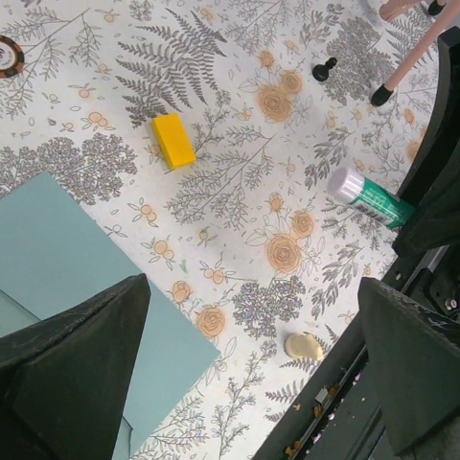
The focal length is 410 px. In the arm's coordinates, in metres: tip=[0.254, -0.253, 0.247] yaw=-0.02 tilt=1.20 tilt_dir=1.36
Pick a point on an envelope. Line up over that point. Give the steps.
Envelope: pixel (28, 259)
Where the gripper would land: (136, 325)
Offset right in the image: about -0.089 m
Offset up in the image: about 0.048 m
Image right, in the arm's axes = (cos(yaw), sin(yaw)) = (cos(-0.02), sin(-0.02)) = (1.000, -0.020)
Image up, in the arm's axes = (-sin(yaw), cos(yaw)) = (0.020, 1.000)
Move = offset right * image right + offset up * image up = -0.089 * (1.000, -0.020) + 0.048 * (0.020, 1.000) = (-0.088, 0.050) m
Target = tip + move = (0.254, -0.253) + (-0.088, 0.050) = (0.166, -0.203) m
Length of the move = sqrt((-0.088)^2 + 0.050^2) = 0.101 m
Already lined up (within 0.02 m)? 0.101 >= 0.02, so no
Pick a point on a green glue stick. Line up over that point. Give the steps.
Green glue stick: pixel (350, 187)
Where the gripper would land: (136, 325)
Offset right in the image: about 0.078 m
Offset up in the image: about 0.067 m
Image right, in the arm's axes = (cos(yaw), sin(yaw)) = (cos(-0.02), sin(-0.02)) = (1.000, -0.020)
Image up, in the arm's axes = (-sin(yaw), cos(yaw)) = (0.020, 1.000)
Move = offset right * image right + offset up * image up = 0.078 * (1.000, -0.020) + 0.067 * (0.020, 1.000) = (0.079, 0.065) m
Target = tip + move = (0.254, -0.253) + (0.079, 0.065) = (0.333, -0.188) m
Length of the move = sqrt(0.079^2 + 0.065^2) = 0.102 m
Already lined up (within 0.02 m)? 0.102 >= 0.02, so no
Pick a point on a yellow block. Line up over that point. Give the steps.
Yellow block: pixel (170, 131)
Where the gripper would land: (136, 325)
Offset right in the image: about 0.013 m
Offset up in the image: about 0.179 m
Image right, in the arm's axes = (cos(yaw), sin(yaw)) = (cos(-0.02), sin(-0.02)) = (1.000, -0.020)
Image up, in the arm's axes = (-sin(yaw), cos(yaw)) = (0.020, 1.000)
Move = offset right * image right + offset up * image up = 0.013 * (1.000, -0.020) + 0.179 * (0.020, 1.000) = (0.017, 0.179) m
Target = tip + move = (0.254, -0.253) + (0.017, 0.179) = (0.271, -0.074) m
Length of the move = sqrt(0.017^2 + 0.179^2) = 0.180 m
Already lined up (within 0.02 m)? 0.180 >= 0.02, so no
